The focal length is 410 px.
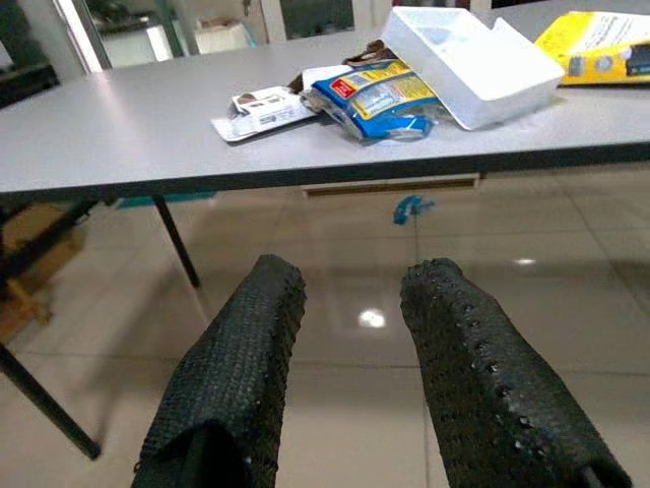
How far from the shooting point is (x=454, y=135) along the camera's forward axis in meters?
0.353

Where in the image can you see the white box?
(471, 60)

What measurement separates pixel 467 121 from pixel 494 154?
0.053m

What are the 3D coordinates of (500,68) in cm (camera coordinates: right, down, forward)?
(15.5, -15.3, 36.7)

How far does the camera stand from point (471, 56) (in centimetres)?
36.9

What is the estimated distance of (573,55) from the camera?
0.392 meters

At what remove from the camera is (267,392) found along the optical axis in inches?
2.49

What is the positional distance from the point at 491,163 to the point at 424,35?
13.9 cm

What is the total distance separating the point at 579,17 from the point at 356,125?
0.919 ft

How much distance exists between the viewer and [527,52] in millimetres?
375

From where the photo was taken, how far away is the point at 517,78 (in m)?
0.355

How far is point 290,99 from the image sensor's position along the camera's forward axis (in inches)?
17.04

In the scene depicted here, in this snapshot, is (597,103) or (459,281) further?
(597,103)

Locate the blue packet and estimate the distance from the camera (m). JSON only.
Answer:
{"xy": [375, 98], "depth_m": 0.373}

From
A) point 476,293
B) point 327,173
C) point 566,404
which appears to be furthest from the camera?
point 327,173

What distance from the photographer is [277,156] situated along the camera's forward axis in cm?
38.0

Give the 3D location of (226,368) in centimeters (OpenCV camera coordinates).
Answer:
(-1.5, 1.9, 6.1)

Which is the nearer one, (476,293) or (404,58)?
(476,293)

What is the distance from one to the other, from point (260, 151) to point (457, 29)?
0.775ft
